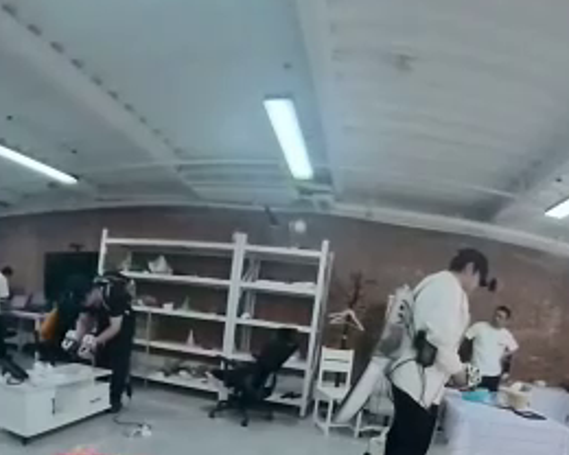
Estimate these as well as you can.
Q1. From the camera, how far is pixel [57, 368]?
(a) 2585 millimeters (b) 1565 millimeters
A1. a

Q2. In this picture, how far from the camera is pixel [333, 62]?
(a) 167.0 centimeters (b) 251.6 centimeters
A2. b

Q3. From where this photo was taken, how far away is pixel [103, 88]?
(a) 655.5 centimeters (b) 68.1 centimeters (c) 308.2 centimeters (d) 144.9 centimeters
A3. c

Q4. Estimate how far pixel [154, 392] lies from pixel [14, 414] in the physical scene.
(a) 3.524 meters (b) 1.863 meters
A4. b

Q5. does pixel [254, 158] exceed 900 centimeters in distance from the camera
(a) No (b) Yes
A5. a

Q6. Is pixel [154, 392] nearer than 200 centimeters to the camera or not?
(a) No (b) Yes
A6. a

